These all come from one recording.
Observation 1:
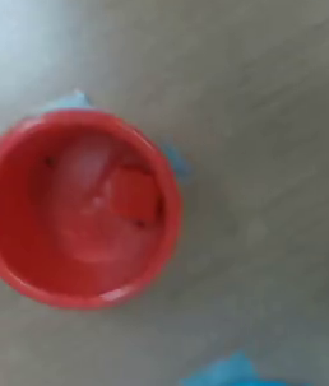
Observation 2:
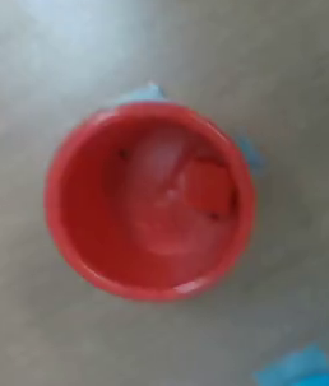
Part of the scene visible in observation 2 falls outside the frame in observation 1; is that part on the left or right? left
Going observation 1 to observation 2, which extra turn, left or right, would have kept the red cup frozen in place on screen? right
